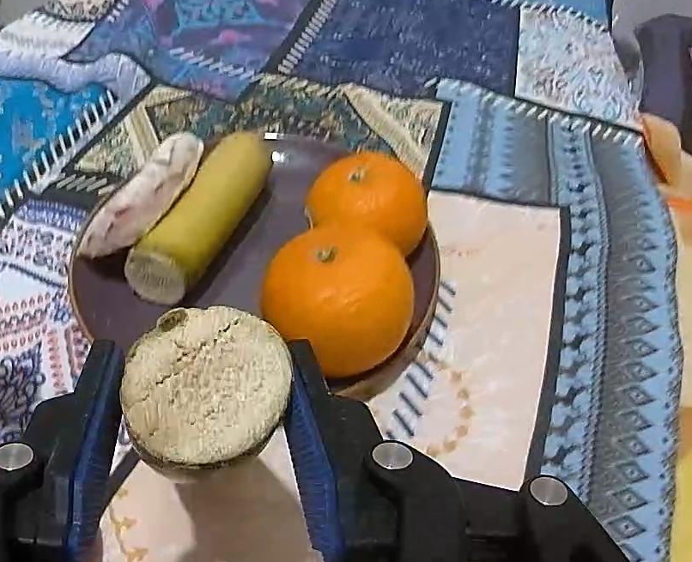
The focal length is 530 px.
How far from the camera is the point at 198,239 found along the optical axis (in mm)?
257

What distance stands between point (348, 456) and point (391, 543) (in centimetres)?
1.8

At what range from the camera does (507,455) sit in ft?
0.752

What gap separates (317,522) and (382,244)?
155mm

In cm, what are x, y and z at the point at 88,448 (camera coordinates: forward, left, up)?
(7.8, 4.1, -2.9)

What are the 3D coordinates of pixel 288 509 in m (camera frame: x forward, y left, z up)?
(0.206, 0.019, -0.094)

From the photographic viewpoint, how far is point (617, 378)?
25.3cm

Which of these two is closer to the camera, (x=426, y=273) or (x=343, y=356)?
(x=343, y=356)

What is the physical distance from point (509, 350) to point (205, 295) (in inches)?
6.28

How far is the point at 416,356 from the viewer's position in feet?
0.846

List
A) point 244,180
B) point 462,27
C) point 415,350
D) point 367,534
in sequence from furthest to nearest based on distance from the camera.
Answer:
point 462,27 → point 244,180 → point 415,350 → point 367,534

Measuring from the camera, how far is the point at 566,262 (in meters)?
0.296

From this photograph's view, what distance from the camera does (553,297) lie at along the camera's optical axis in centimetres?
28.2

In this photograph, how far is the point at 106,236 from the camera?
0.786ft

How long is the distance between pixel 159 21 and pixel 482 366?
15.90 inches

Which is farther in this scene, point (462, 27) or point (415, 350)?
point (462, 27)

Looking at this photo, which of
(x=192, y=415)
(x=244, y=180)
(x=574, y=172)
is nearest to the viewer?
(x=192, y=415)

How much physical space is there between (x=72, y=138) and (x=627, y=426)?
0.401m

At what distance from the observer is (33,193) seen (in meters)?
0.311

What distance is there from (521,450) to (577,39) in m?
0.398

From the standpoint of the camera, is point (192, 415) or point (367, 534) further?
point (192, 415)

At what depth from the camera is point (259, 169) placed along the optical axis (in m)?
0.297

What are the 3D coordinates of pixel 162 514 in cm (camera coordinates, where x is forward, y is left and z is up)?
(19.5, 6.9, -9.8)
